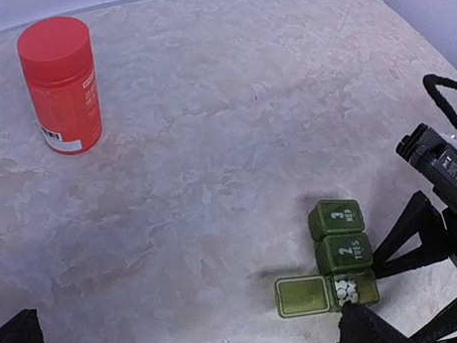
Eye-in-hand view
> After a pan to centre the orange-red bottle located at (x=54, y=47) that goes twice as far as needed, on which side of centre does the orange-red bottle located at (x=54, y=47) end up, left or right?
Right.
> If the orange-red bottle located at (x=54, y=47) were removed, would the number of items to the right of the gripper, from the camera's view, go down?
No.
